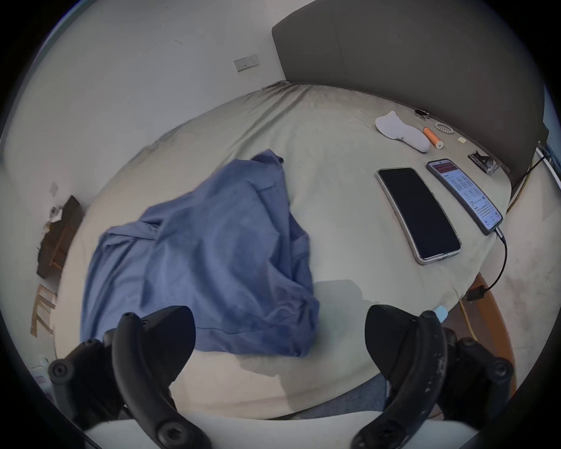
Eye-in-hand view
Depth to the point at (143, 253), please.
9.9 inches
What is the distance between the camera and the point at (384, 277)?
5.8 inches
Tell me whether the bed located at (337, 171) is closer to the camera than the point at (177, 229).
no
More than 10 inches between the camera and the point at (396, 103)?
yes
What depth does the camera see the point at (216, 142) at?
18.9 inches
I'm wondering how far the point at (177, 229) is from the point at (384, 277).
10.8 inches
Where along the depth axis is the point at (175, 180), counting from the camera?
15.8 inches
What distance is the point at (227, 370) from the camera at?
4.9 inches
